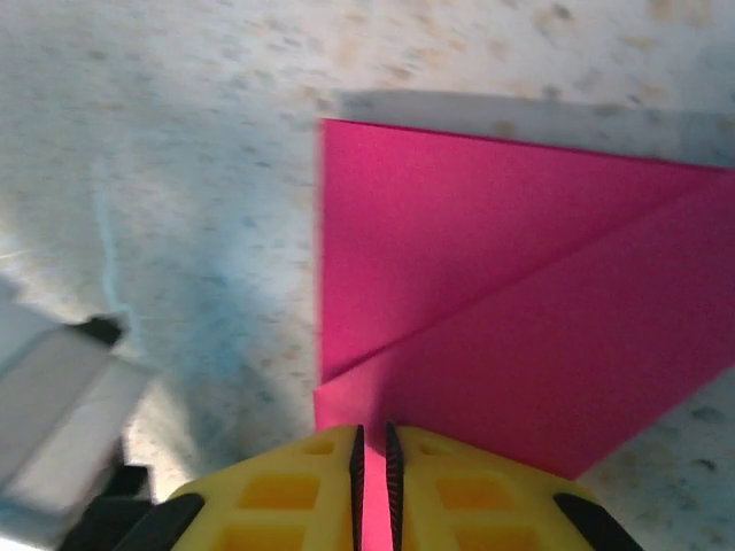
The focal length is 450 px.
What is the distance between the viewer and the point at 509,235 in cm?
7.6

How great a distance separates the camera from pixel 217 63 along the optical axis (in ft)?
0.374

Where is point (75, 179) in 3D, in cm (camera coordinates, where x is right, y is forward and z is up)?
(-12.6, 19.1, 4.3)

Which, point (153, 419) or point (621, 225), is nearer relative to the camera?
point (621, 225)

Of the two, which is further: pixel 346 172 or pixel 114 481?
pixel 114 481

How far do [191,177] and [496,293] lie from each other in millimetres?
99

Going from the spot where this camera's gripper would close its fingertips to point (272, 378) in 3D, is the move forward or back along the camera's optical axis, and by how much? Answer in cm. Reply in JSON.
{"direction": "forward", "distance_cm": 4.1}

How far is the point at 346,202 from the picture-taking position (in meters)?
0.096

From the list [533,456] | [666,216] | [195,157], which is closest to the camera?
[666,216]

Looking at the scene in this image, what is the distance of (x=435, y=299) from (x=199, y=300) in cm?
9.2

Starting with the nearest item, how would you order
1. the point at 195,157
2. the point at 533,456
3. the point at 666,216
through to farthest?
the point at 666,216, the point at 533,456, the point at 195,157

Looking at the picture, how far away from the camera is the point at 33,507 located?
0.070m

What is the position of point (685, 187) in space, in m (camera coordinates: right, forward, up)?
(0.041, 0.058, 0.012)

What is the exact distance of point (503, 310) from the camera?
7.9cm

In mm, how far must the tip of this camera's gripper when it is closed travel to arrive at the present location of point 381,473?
16

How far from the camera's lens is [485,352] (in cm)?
8.3

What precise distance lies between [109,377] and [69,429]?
0.044 feet

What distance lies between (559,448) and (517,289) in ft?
0.095

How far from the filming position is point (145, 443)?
8.55 inches

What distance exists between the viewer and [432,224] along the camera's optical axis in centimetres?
8.5

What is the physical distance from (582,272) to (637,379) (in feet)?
0.060

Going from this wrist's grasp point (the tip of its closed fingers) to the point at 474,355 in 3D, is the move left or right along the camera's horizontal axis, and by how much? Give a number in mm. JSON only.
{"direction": "right", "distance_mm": 18}

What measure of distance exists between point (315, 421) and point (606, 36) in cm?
10.2

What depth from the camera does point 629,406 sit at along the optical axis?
0.229 ft

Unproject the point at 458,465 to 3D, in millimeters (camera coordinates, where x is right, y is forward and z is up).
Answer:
(14, 71, -29)

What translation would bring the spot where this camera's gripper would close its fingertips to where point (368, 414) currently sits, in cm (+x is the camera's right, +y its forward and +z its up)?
(-0.2, 1.1, 0.3)

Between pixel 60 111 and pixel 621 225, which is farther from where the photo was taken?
pixel 60 111
